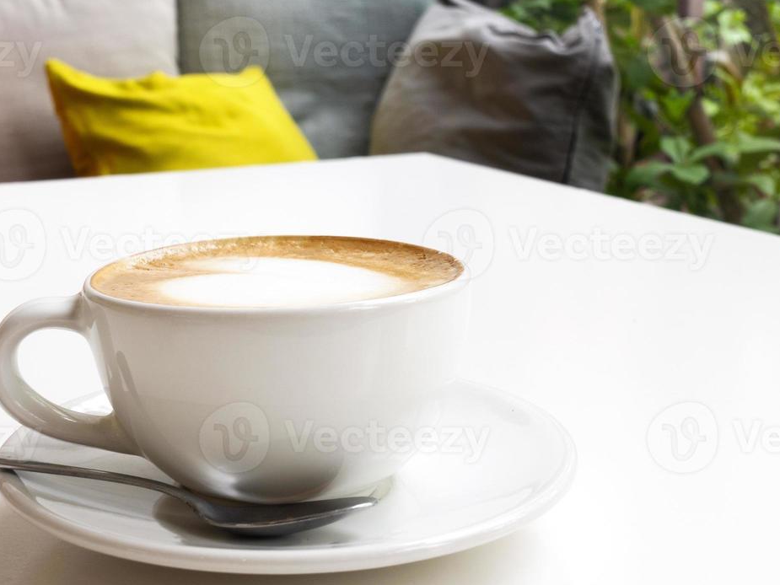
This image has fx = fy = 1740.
The white saucer is how far from the camera? Roughly is fine.
=> The camera is 52 cm from the white saucer.
Give me a length estimate for the white saucer. Roughly is fine.
=> Looks like 17 cm.
The white coffee cup and the gray pillow @ (x=305, y=22): which of them is farther from the lens?
=> The gray pillow is the more distant one.
